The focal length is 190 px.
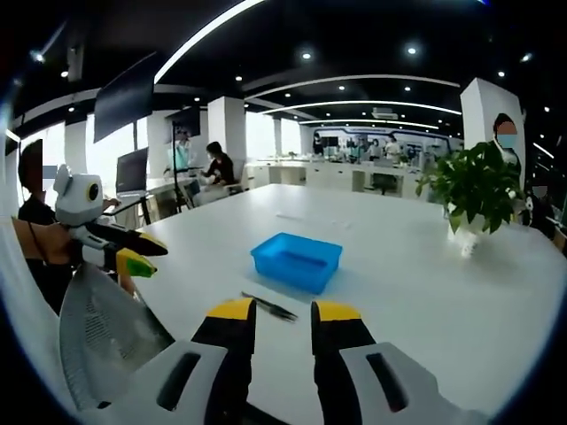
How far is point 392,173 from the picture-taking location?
2.494 metres

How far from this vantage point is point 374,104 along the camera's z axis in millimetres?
4520

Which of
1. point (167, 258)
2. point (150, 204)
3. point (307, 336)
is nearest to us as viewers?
point (307, 336)

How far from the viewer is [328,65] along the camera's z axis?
8.275 ft

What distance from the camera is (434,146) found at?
3861 millimetres

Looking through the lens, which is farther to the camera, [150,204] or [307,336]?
[150,204]

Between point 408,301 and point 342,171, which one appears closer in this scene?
point 408,301

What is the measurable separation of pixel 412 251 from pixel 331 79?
4.000 metres

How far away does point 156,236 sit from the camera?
581mm

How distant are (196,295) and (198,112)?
1980 millimetres

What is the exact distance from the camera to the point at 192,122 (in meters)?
1.663

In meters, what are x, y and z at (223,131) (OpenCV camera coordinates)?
(-1.393, -1.966, 3.835)

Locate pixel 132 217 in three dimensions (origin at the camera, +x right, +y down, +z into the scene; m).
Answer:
(-0.936, 0.002, 0.878)

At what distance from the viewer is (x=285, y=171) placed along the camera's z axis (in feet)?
11.211

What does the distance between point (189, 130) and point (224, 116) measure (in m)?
2.478

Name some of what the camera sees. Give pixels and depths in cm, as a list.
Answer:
- tweezers (269, 307): 30.0 cm

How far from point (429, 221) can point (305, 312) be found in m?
0.694

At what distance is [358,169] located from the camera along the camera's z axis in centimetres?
272.1
